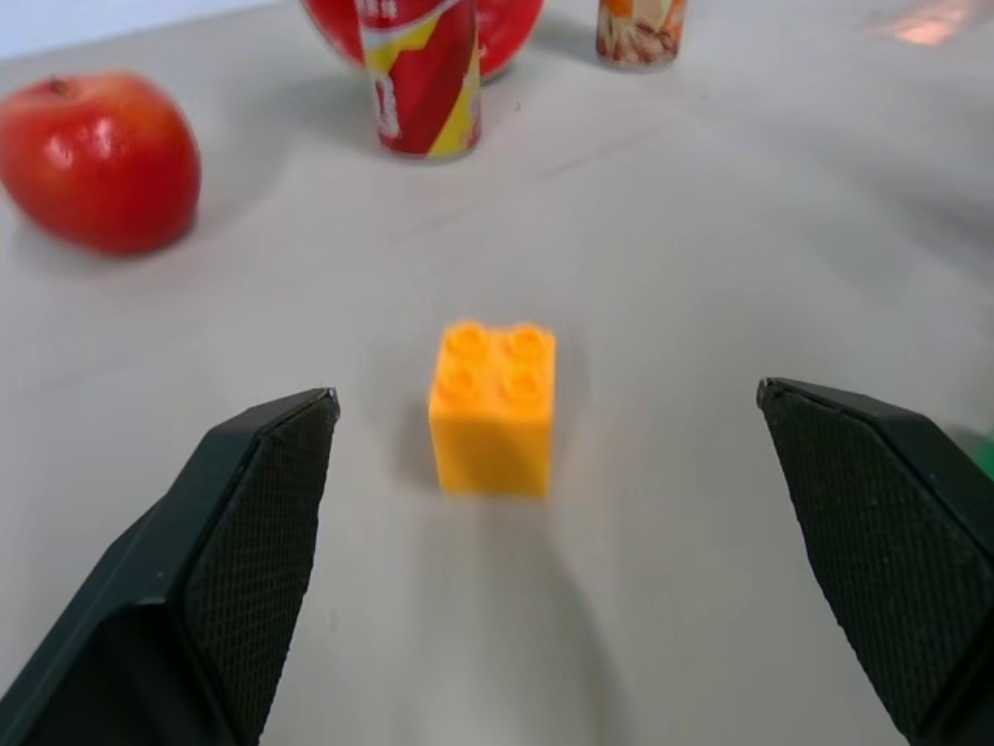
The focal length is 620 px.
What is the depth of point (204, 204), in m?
0.287
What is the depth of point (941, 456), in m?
0.068
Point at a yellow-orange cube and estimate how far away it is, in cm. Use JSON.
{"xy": [491, 404], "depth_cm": 15.1}
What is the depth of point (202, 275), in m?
0.250
